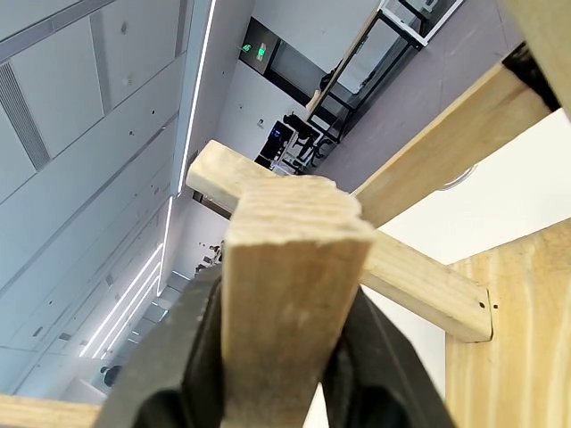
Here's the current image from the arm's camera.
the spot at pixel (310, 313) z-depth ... 5.9cm
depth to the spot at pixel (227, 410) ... 7.1cm
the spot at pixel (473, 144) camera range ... 13.4cm
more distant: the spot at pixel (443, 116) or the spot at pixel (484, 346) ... The spot at pixel (484, 346)
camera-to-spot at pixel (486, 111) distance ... 12.3cm
